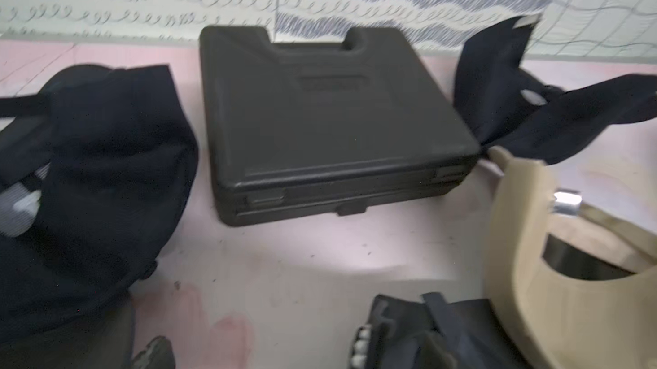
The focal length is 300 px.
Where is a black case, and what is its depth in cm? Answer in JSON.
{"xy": [337, 130], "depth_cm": 24.1}
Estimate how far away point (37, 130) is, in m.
0.220
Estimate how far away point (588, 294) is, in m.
0.239
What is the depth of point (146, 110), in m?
0.217
